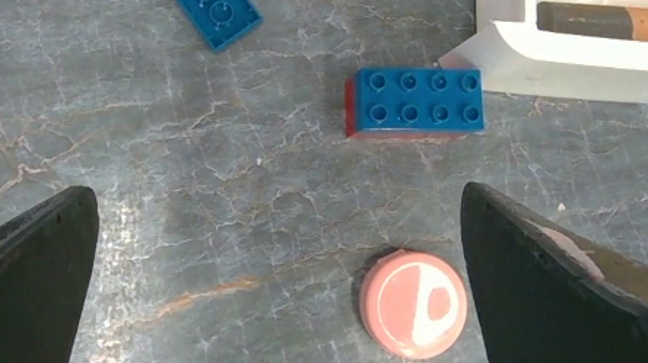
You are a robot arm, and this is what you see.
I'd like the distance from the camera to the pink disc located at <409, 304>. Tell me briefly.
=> Estimated at 0.325 meters.
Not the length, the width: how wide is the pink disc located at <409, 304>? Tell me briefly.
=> 0.058 meters, roughly.
